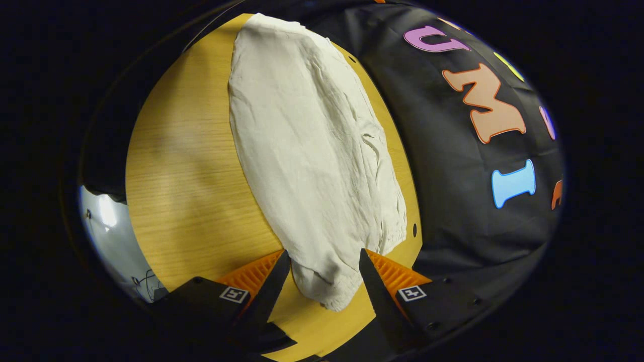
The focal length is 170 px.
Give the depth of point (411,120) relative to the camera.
596mm from the camera.
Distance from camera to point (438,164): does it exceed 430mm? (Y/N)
Y
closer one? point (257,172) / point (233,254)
Point (233,254) is closest.
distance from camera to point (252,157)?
138mm.
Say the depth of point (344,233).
Point (344,233) sits about 205mm away.
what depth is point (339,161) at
It's 226mm away.
